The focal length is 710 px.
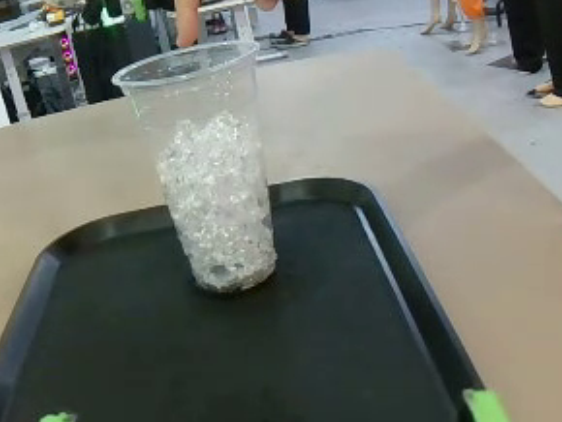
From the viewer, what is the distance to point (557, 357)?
323mm

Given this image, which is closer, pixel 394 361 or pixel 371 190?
pixel 394 361

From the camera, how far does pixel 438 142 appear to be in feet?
1.965

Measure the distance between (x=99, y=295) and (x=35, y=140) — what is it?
0.467 m

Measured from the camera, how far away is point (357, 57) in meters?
0.926

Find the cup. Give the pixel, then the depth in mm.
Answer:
(219, 161), 395 mm

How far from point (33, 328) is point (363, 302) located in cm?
21.2

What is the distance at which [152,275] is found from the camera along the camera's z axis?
47.3 cm

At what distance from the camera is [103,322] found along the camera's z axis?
429 mm

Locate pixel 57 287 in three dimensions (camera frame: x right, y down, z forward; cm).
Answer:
(-15.9, 5.5, 48.5)

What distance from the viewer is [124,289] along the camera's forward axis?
0.465m

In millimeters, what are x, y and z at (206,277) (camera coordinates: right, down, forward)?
(-46, 42, 434)

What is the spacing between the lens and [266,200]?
426mm

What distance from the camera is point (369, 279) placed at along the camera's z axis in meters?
0.419

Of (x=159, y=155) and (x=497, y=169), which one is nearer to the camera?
(x=159, y=155)

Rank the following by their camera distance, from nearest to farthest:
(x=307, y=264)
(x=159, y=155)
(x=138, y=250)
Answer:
(x=159, y=155), (x=307, y=264), (x=138, y=250)

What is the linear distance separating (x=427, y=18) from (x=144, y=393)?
4.952 meters

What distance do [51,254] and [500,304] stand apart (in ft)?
1.079
